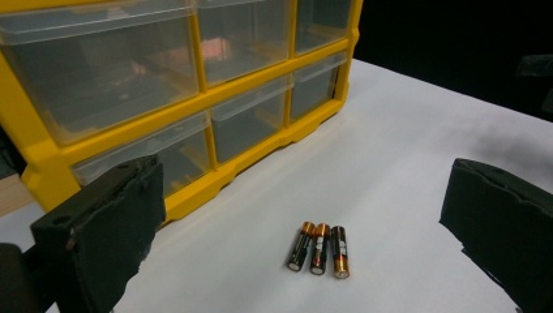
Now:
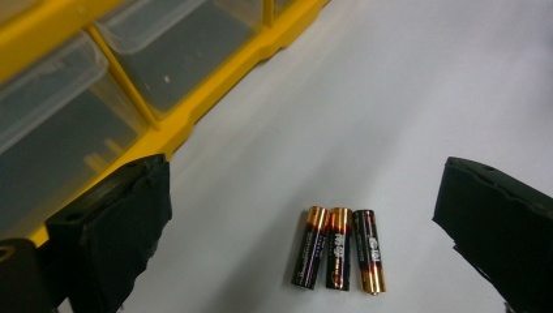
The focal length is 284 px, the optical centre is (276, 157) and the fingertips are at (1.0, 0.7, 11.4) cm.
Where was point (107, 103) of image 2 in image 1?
[189, 157]
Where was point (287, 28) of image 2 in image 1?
[297, 129]
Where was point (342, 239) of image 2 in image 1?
[321, 239]
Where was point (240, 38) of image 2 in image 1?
[268, 132]
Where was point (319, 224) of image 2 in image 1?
[308, 231]
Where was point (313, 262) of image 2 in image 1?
[301, 250]
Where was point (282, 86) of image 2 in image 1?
[291, 161]
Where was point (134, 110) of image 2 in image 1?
[207, 156]
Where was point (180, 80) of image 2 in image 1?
[233, 146]
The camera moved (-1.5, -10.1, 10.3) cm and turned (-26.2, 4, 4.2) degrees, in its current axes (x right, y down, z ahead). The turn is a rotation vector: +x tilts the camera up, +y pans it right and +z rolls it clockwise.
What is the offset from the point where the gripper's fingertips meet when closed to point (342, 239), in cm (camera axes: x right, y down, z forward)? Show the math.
Same point in image 1: (321, 239)
Lens distortion: small
With the camera's turn undone = (321, 239) rotated by (26.2, -4, -4.2) degrees = (301, 104)
Parallax in y = 104 − 239 = -135 px
Pixels from centre = 104 − 157 = -53 px
Depth = (focal length × move down − pixels from centre × move ahead) ÷ parallax = (284 × (-10.1) − (-53) × 10.3) ÷ (-135) = (-2868.4 − (-545.9)) ÷ (-135) = -2322.5 ÷ (-135) = 17.2 cm
Right of the camera = (x − centre x) × depth ÷ focal length = (342 − 276) × 17.2 ÷ 284 = 4.0 cm
Down from the camera = (y − centre y) × depth ÷ focal length = (239 − 157) × 17.2 ÷ 284 = 5.0 cm
Offset = (right, down, depth) − fingertips = (4.0, 5.0, 17.2) − (1.0, 0.7, 11.4) = (3.0, 4.3, 5.8) cm
Between the fingers? no
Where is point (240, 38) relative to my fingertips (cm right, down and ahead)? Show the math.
Same point in image 1: (268, 132)
Lens distortion: small
With the camera's turn undone = (268, 132) rotated by (26.2, -4, -4.2) degrees = (237, -14)
Parallax in y = -14 − 38 = -52 px
Pixels from centre = -14 − 157 = -171 px
Depth = (focal length × move down − pixels from centre × move ahead) ÷ parallax = (284 × (-10.1) − (-171) × 10.3) ÷ (-52) = (-2868.4 − (-1761.3)) ÷ (-52) = -1107.1 ÷ (-52) = 21.3 cm
Right of the camera = (x − centre x) × depth ÷ focal length = (240 − 276) × 21.3 ÷ 284 = -2.7 cm
Down from the camera = (y − centre y) × depth ÷ focal length = (38 − 157) × 21.3 ÷ 284 = -8.9 cm
Offset = (right, down, depth) − fingertips = (-2.7, -8.9, 21.3) − (1.0, 0.7, 11.4) = (-3.7, -9.6, 9.9) cm
Between the fingers? no
